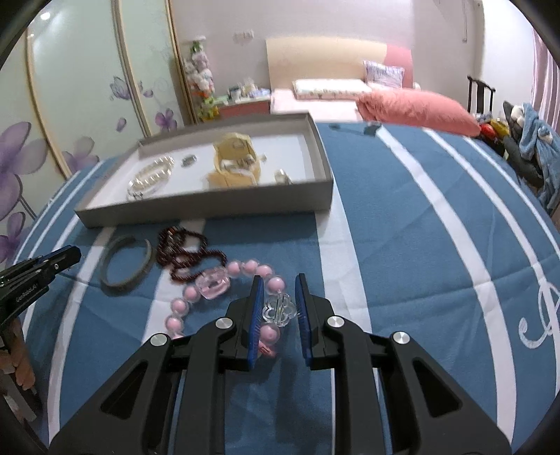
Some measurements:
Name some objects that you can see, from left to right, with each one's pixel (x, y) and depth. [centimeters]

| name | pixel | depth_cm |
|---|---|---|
| grey bangle bracelet | [127, 285] | 14.9 |
| silver ring | [188, 160] | 29.0 |
| pink bead bracelet | [213, 282] | 13.9 |
| silver ring | [281, 177] | 22.0 |
| bed | [290, 59] | 157.0 |
| grey white tray | [296, 176] | 23.5 |
| white patterned pillow | [318, 89] | 144.5 |
| white patterned pillow | [391, 76] | 148.8 |
| red pillow | [410, 107] | 83.3 |

